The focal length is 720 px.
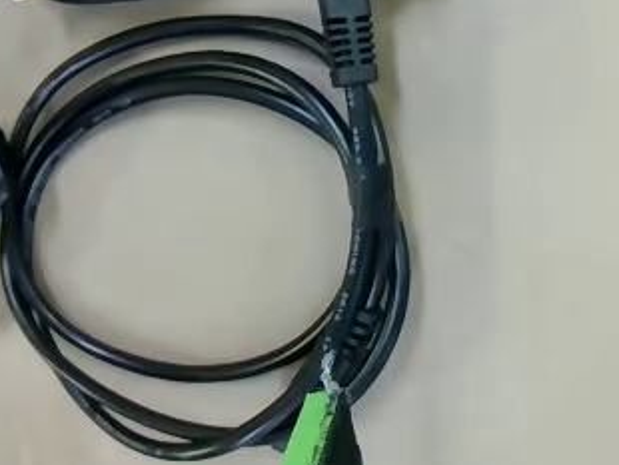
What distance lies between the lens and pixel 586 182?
0.215 m

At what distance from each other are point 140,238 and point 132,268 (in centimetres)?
1.2

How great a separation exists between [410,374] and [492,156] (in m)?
0.078

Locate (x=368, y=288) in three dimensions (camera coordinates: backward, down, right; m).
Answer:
(-0.218, 0.017, 0.018)

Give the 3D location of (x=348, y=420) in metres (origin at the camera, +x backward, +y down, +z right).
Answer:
(-0.131, 0.035, 0.007)

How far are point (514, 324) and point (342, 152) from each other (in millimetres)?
79

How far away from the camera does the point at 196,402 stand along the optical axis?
0.266 meters

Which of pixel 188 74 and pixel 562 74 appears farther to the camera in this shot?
pixel 188 74

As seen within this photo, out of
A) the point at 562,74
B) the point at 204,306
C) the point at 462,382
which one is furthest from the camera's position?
the point at 204,306

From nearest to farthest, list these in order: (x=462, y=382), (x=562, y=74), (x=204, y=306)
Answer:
(x=562, y=74) → (x=462, y=382) → (x=204, y=306)

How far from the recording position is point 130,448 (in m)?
0.263

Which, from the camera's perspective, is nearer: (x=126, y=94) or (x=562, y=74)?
(x=562, y=74)

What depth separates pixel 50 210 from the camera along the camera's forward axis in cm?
27.0

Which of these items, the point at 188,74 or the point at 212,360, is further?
the point at 212,360

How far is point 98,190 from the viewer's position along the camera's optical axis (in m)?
0.263

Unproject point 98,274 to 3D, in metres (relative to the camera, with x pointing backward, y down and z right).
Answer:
(-0.268, 0.017, -0.080)

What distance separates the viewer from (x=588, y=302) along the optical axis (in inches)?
8.69

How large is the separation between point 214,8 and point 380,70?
0.062 m

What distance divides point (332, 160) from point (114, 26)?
94mm

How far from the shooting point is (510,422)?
0.768 feet

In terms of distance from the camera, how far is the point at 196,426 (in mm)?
257

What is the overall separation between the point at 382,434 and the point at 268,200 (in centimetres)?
9.1

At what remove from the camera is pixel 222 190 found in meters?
0.248
